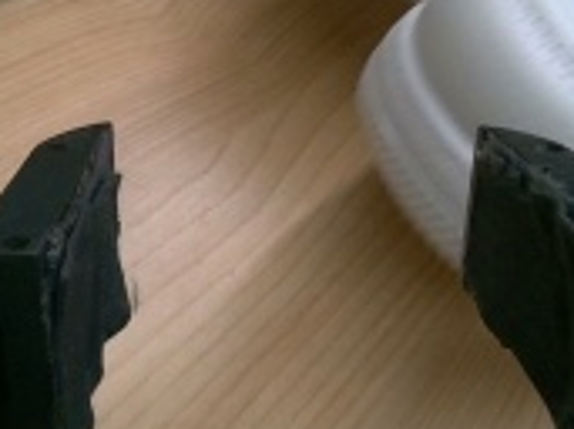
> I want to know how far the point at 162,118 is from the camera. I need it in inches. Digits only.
8.4
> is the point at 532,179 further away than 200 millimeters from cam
no
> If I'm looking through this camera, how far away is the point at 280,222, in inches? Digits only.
8.3
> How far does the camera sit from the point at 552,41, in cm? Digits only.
15.0
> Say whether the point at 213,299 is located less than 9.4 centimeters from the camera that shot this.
no
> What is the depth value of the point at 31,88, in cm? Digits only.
20.2
